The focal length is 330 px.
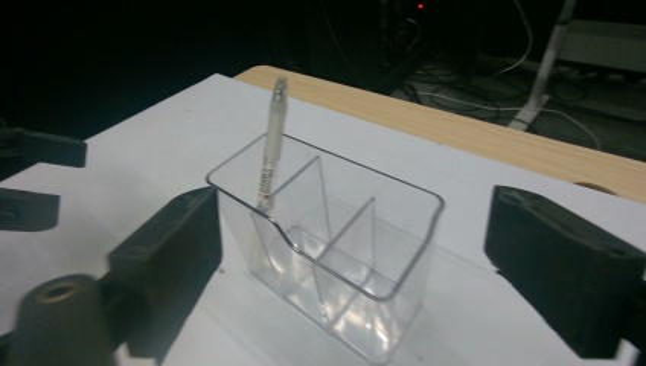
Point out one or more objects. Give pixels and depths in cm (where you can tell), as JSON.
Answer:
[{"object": "pen", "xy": [270, 145], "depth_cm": 22.5}, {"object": "clear organizer", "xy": [328, 252]}]

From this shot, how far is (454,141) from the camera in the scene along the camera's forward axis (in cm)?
39.3

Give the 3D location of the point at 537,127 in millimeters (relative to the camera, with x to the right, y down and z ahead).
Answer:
(892, -229, 1368)

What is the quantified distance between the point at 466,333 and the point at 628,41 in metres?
1.43

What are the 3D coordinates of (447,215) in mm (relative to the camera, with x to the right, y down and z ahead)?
(108, 29, 286)

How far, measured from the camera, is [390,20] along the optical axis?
1.57 metres

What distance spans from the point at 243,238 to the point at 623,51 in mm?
1520

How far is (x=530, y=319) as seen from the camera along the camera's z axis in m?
0.21

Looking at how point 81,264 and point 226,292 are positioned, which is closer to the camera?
point 226,292

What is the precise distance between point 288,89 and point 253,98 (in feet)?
0.25

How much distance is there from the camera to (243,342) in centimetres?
22.6

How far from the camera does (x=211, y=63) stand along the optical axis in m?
1.14

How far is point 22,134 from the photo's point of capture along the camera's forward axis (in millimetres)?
256

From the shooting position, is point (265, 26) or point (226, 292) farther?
point (265, 26)

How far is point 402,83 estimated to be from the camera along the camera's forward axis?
1753 mm

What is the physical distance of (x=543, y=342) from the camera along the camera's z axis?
204 mm

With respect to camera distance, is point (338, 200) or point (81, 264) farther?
point (81, 264)

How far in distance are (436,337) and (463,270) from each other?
0.06 metres
